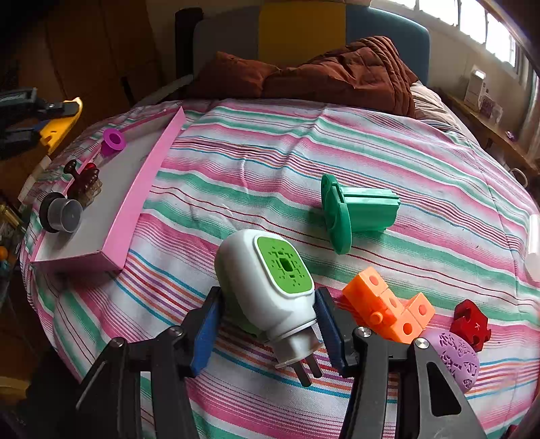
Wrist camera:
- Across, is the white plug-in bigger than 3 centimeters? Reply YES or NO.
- YES
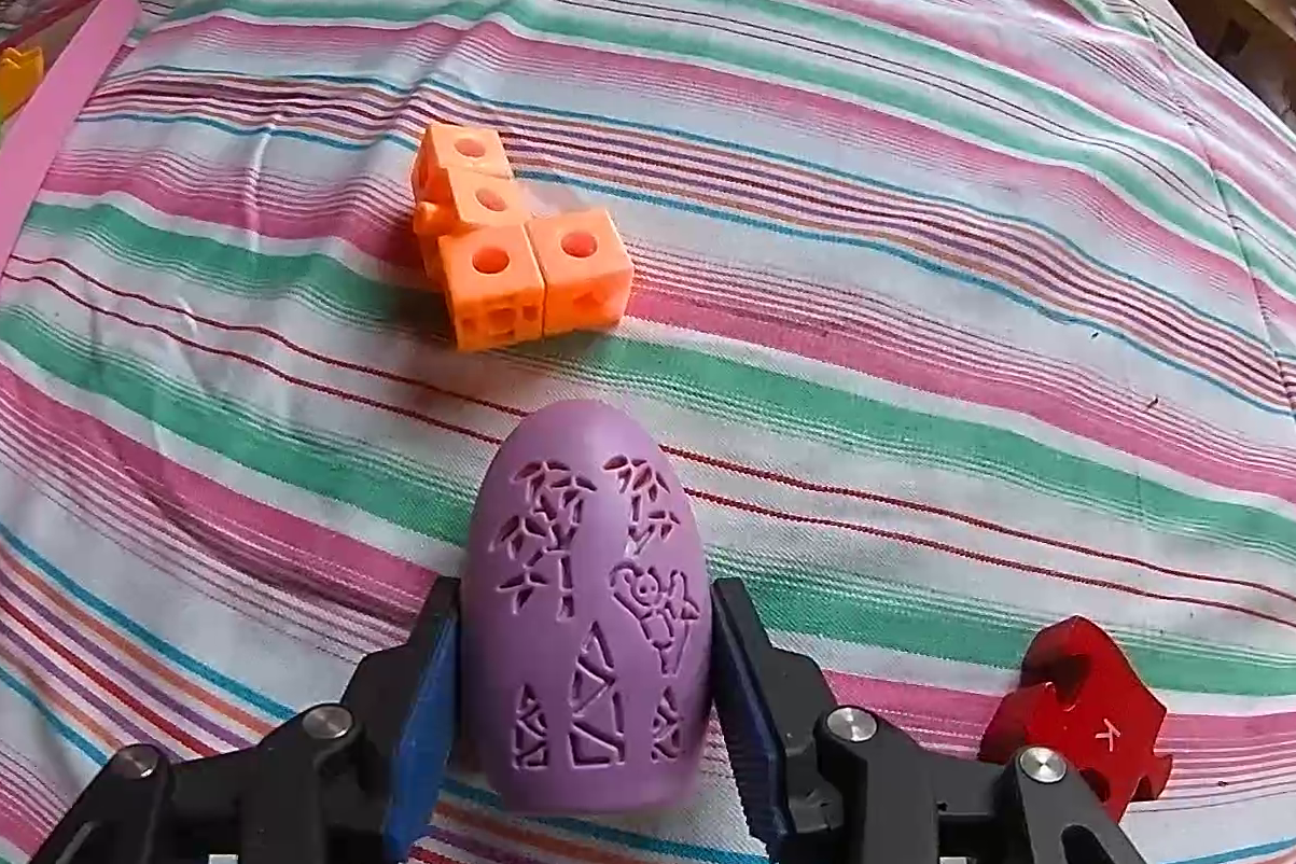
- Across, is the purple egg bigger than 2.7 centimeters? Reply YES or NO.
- YES
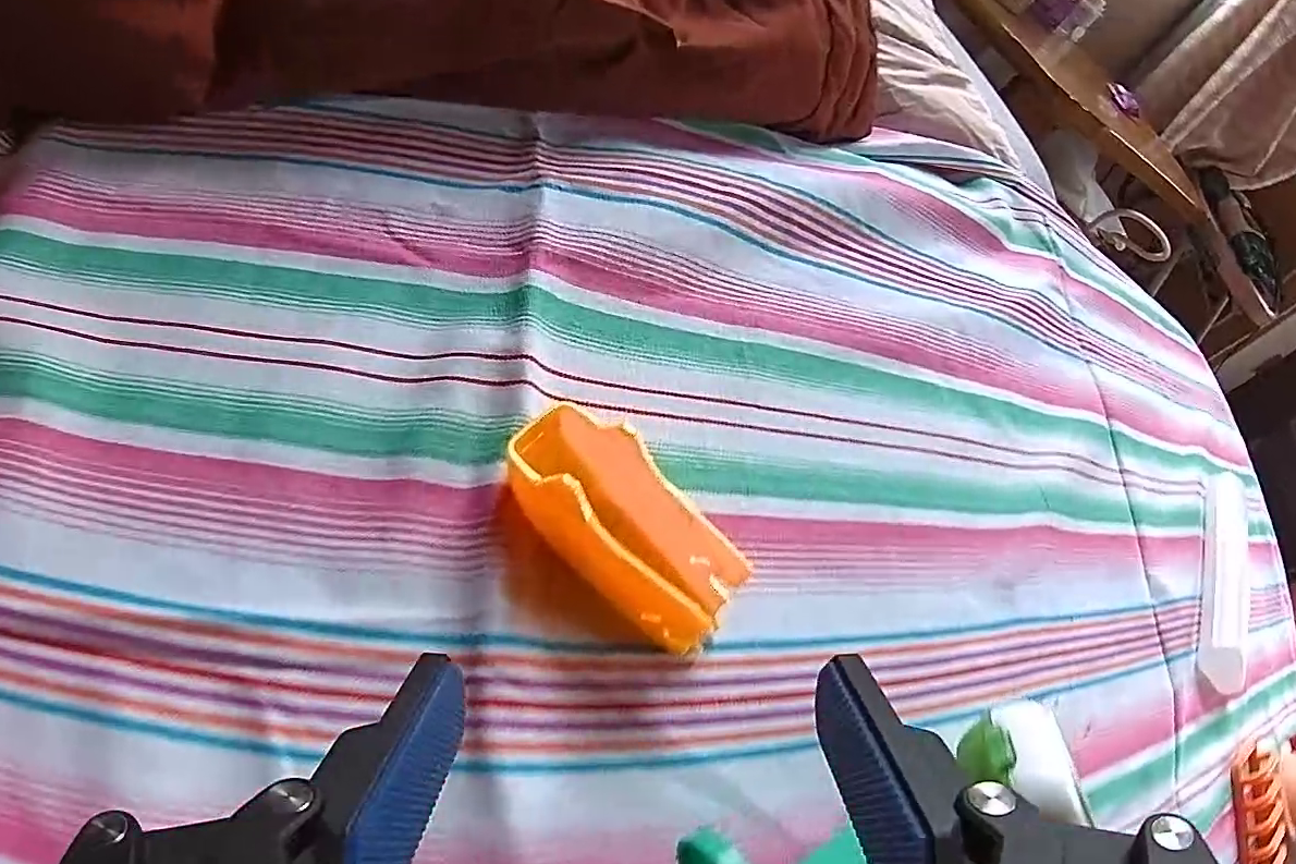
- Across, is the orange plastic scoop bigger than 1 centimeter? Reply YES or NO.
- YES
